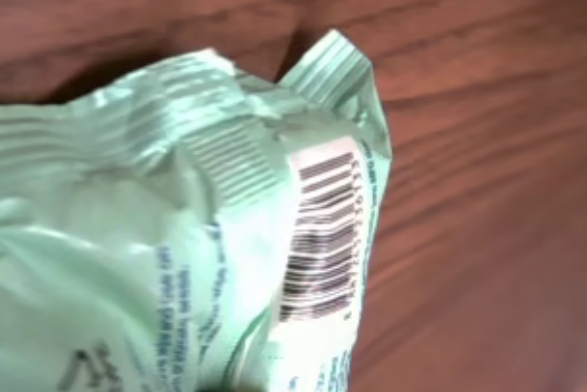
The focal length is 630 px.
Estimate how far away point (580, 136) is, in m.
0.229
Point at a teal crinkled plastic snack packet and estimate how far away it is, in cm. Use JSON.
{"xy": [109, 246], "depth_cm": 6.4}
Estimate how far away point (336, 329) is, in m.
0.097
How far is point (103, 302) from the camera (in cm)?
6.5
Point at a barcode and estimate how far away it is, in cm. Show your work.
Pixel: (325, 255)
Opposite edges: (316, 318), (336, 155)
Apparent size = sqrt((336 - 316)^2 + (318 - 155)^2) = 164 px
Physical size: about 2.4 cm
Depth = focal length * physical size / apparent size = 630 * 2.4 / 164 = 9.2 cm
